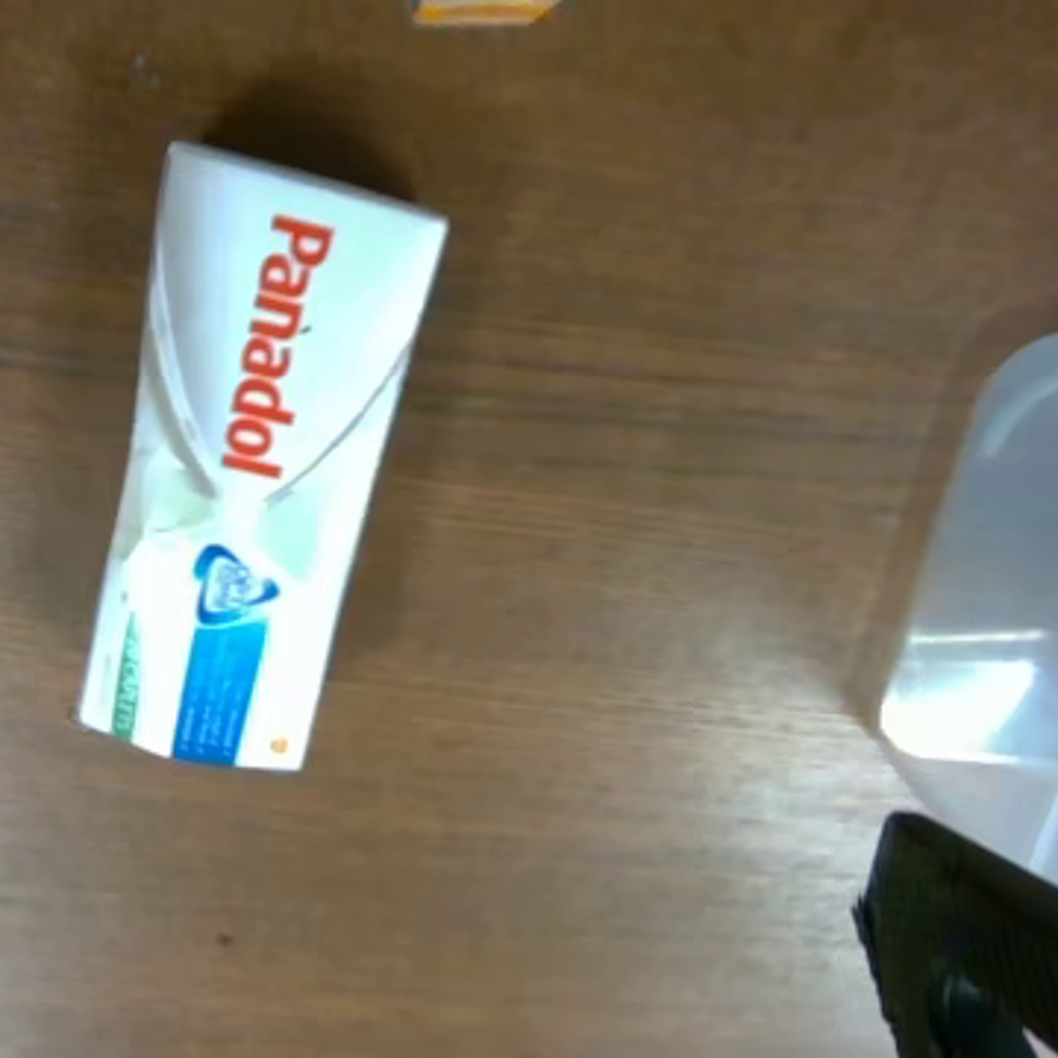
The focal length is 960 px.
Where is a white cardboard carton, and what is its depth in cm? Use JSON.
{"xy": [289, 260], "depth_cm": 17.0}
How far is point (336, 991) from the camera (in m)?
0.270
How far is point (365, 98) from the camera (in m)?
0.188
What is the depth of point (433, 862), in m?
0.256
